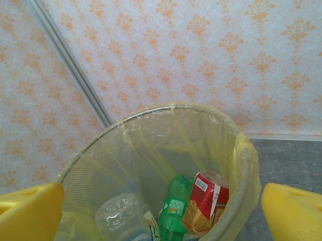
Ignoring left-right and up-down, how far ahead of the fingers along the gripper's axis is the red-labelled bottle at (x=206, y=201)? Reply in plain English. The gripper's remaining advance to be level with the red-labelled bottle at (x=206, y=201) is 14.4 cm.
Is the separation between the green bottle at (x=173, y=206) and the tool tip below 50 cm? Yes.
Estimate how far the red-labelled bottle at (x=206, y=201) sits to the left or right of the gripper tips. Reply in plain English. The side-to-side move that centers the gripper on the red-labelled bottle at (x=206, y=201) is 6.6 cm to the right.
